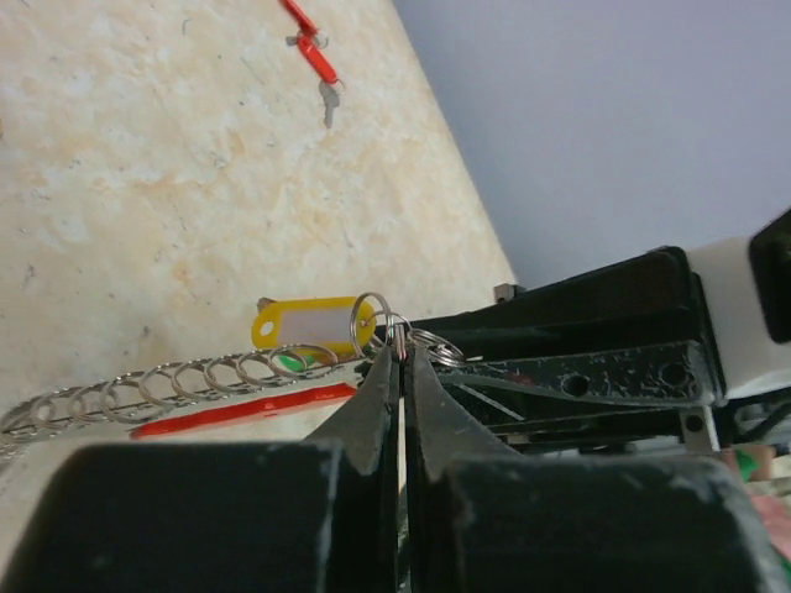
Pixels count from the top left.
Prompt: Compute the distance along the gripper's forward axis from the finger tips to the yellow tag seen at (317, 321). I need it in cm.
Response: 2.0

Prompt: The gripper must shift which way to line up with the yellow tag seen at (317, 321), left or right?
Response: left

